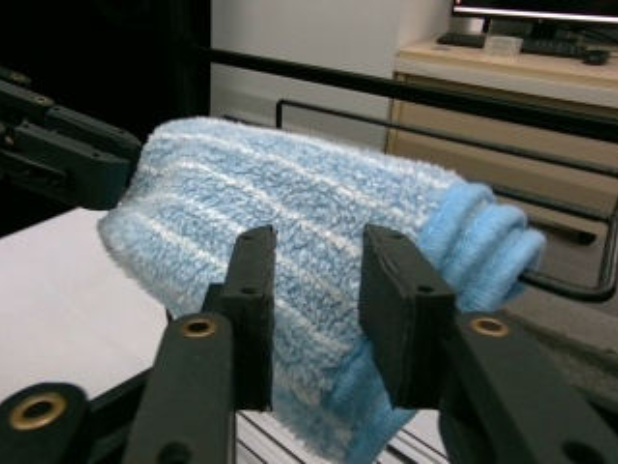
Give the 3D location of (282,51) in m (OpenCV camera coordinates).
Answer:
(-0.097, -0.663, 1.533)

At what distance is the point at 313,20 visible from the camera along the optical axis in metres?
1.41

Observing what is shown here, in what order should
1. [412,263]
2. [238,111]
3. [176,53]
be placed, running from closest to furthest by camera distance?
[412,263]
[176,53]
[238,111]

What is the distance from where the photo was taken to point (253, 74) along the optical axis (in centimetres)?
169.4

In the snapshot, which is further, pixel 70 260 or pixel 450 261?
pixel 70 260

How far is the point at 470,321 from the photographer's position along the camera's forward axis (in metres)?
0.07

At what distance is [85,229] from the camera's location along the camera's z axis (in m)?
0.60

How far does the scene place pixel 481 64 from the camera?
3.991 feet

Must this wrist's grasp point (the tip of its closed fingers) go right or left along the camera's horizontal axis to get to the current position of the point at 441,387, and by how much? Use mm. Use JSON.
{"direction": "right", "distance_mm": 22}

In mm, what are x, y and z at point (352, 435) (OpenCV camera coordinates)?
(13, 63, 130)

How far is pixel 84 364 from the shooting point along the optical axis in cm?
40.1

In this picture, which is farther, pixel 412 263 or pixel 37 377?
pixel 37 377

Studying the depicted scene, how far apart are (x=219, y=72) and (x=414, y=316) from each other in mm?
1901

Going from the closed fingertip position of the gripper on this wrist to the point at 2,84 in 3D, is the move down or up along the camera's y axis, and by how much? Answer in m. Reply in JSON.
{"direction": "up", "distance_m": 0.074}

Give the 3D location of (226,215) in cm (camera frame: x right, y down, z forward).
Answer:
(-3.2, -0.6, 16.3)

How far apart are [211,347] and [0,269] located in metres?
0.59

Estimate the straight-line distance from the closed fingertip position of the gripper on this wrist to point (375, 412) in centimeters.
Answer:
5.6

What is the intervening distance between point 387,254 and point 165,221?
108 millimetres

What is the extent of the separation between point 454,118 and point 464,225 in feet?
4.38

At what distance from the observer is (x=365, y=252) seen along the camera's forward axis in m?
0.10

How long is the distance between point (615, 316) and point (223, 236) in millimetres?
1686

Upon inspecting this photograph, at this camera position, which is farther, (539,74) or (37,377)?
(539,74)

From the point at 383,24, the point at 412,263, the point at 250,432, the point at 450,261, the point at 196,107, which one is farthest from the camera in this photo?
the point at 196,107

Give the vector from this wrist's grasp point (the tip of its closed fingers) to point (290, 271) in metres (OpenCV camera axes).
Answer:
(-0.008, 0.008, 0.035)

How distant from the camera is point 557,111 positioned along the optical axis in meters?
0.91

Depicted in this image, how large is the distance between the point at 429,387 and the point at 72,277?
1.764 ft

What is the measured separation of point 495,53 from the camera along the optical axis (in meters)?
1.29
